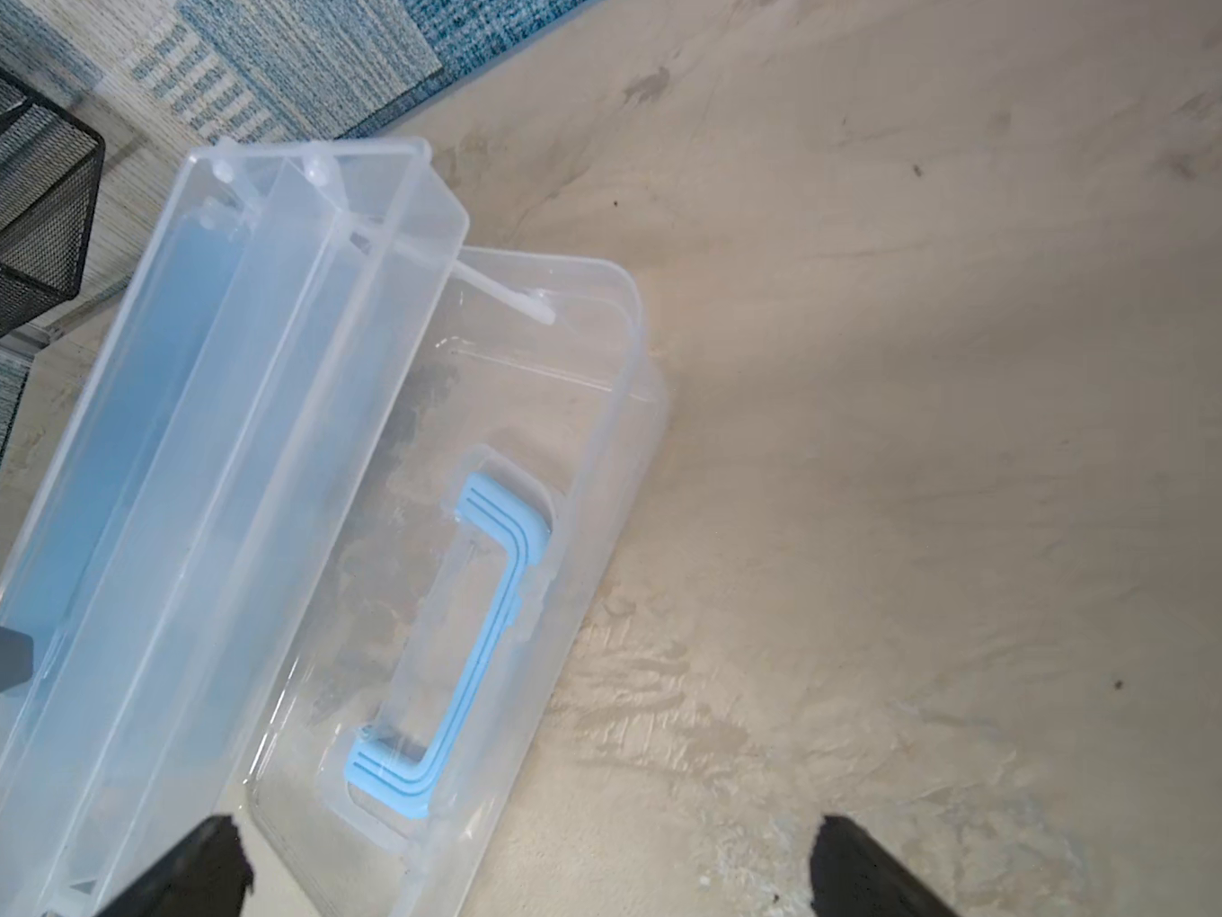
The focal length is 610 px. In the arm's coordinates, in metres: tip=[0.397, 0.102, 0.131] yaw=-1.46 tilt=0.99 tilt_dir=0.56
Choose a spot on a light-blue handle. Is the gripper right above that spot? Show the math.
Light-blue handle: at (494, 645)
Going straight down, the gripper lands at: (728, 819)
Offset right in the image ≈ -0.082 m
Offset up in the image ≈ 0.057 m
Image right, in the arm's axes = (cos(yaw), sin(yaw)) = (cos(-1.46), sin(-1.46)) = (0.111, -0.994)
Image up, in the arm's axes = (-sin(yaw), cos(yaw)) = (0.994, 0.111)
Move = offset right × image right + offset up × image up = -0.082 × (0.111, -0.994) + 0.057 × (0.994, 0.111) = (0.048, 0.088) m
Goal = tip + move = (0.397, 0.102) + (0.048, 0.088) = (0.445, 0.190) m
Length of the move = √(0.048² + 0.088²) = 0.100 m
Lined up (within 0.02 m)? 0.100 ≥ 0.02, so no
